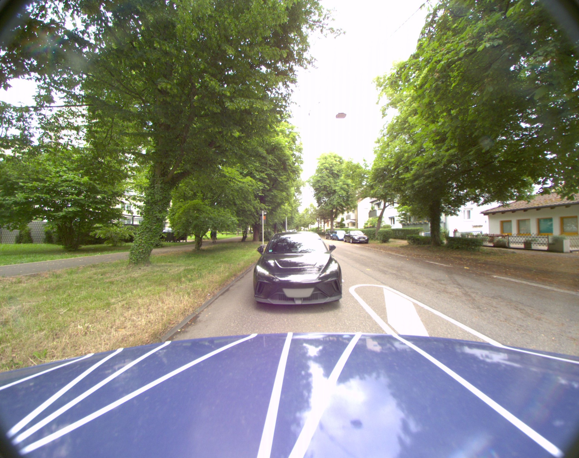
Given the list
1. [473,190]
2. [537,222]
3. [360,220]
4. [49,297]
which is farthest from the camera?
[360,220]

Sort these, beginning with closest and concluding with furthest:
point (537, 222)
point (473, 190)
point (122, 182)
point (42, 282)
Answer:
1. point (42, 282)
2. point (122, 182)
3. point (473, 190)
4. point (537, 222)

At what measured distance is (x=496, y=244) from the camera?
14.0m

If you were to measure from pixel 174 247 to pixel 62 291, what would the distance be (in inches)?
509

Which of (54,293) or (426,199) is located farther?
(426,199)

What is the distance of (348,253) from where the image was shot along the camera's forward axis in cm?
1351

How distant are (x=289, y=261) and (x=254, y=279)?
83 centimetres

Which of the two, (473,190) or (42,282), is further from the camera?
(473,190)

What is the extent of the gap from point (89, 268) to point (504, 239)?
22813 millimetres

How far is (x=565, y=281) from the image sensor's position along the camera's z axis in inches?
240

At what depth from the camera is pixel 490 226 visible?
17202 mm

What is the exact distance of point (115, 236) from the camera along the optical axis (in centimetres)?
1614

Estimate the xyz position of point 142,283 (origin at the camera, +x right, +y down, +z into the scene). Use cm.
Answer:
(-405, 141, 555)

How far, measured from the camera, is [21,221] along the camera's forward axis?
1131cm

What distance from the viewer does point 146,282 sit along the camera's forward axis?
18.5 feet

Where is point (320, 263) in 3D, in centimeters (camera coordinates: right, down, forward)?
(66, 70, 443)

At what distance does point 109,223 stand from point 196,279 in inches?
548

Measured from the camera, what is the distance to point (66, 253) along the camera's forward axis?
12.6m

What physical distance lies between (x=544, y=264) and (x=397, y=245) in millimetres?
10079

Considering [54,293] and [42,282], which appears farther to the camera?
[42,282]

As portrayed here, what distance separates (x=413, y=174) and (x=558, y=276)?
6111 millimetres

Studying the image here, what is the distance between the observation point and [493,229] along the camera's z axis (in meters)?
17.0

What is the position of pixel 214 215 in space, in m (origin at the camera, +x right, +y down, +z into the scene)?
(-4.24, -0.90, 11.25)
